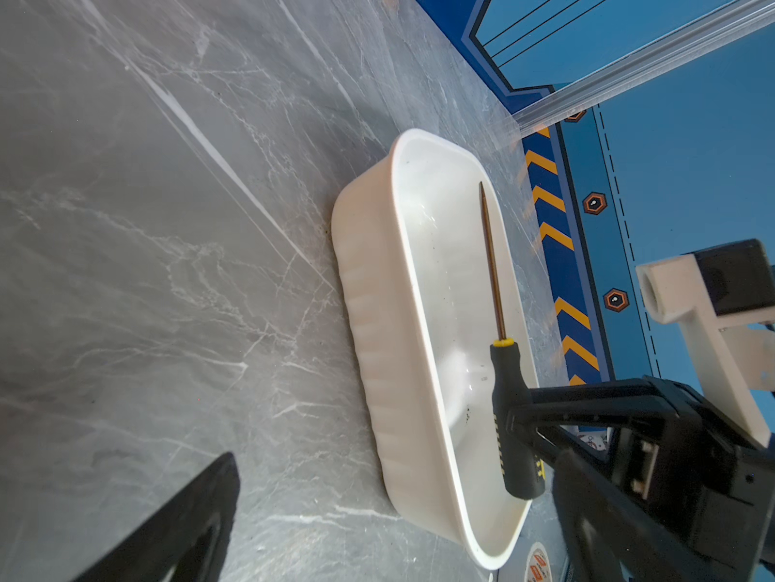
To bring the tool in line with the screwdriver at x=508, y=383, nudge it right.
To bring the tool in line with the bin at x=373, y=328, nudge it left.
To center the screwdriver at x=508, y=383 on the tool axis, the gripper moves 7.1 cm right and 5.8 cm down.
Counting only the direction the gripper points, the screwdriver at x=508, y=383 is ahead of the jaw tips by 9.9 cm.
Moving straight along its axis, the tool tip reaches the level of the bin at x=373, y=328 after 10.0 cm.
